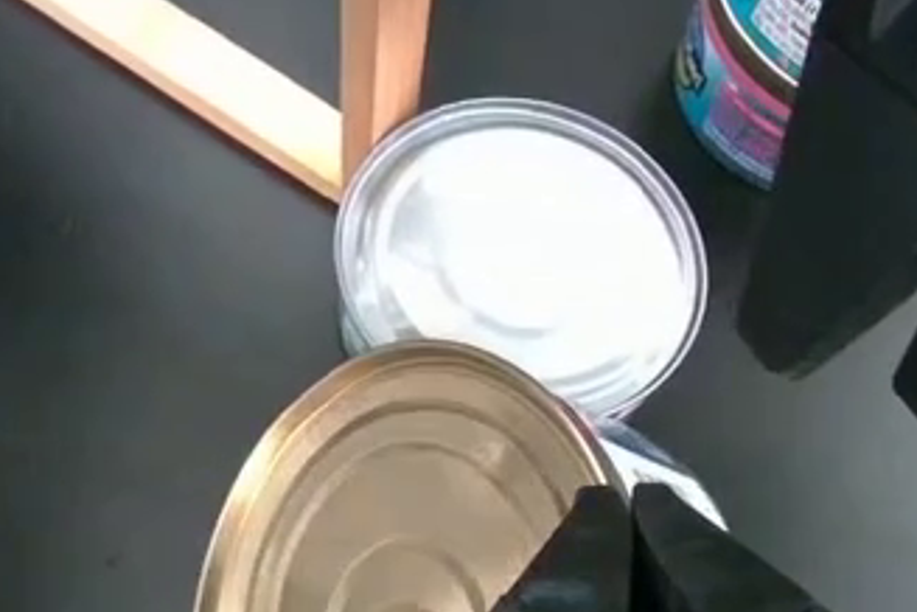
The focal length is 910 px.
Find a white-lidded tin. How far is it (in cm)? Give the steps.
Pixel: (517, 237)
Endpoints: (345, 200), (703, 294)
Apparent size = sqrt((703 - 345)^2 + (294 - 200)^2) = 370 px
Actual size ≈ 8.5 cm
Distance = focal length * actual size / apparent size = 910 * 8.5 / 370 = 20.9 cm
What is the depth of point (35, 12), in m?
0.244
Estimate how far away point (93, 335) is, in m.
0.213
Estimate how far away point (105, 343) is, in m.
0.213
